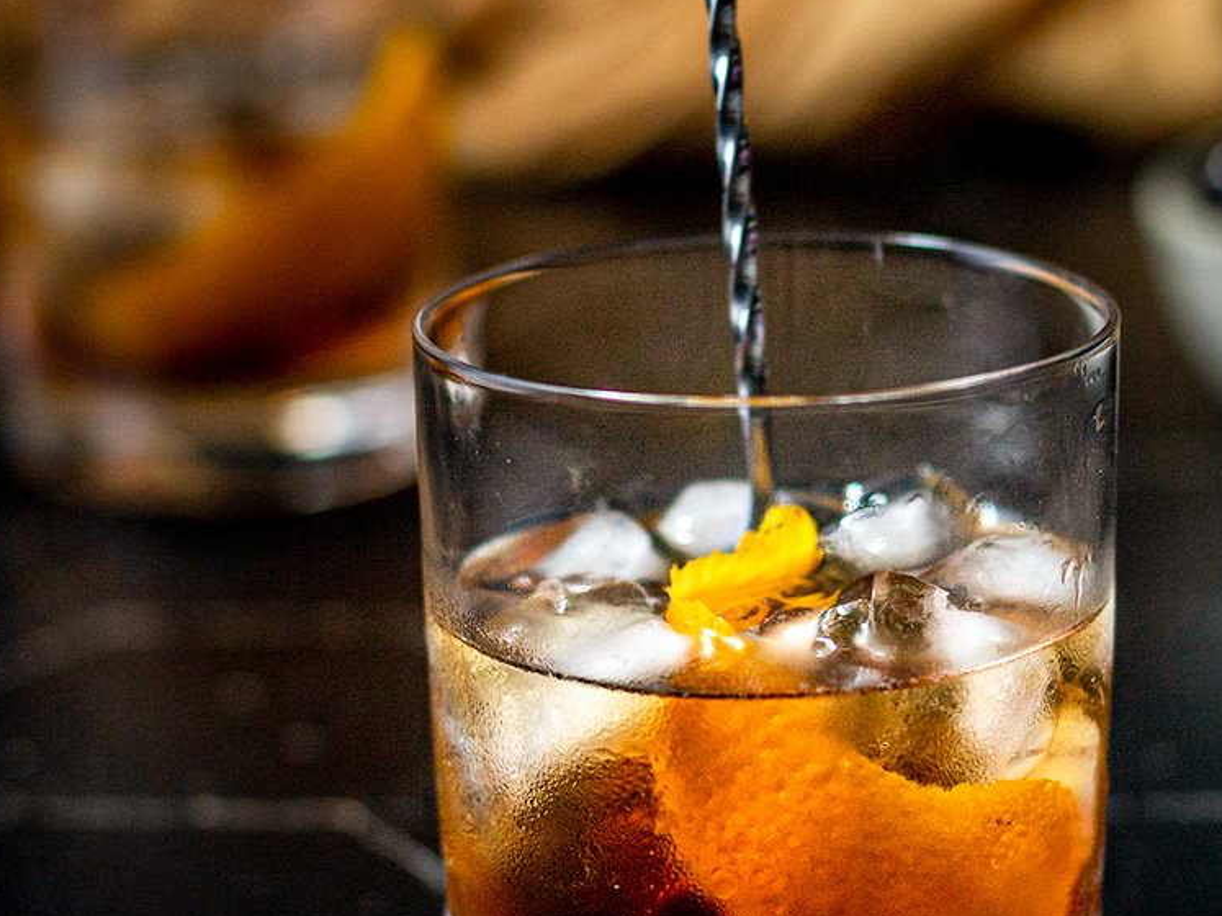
Q1. I want to know how far the ice cube at (x=591, y=635) is from the camera.
A1. 44.1 centimetres

Q2. How far off is the small orange peel garnish at (x=743, y=574) from the blurred background glass at (x=210, y=202)?
A2. 26.6 centimetres

Q3. Need the closer of the blurred background glass at (x=210, y=202) and the clear glass tumbler at (x=774, y=707) to the camera.
A3. the clear glass tumbler

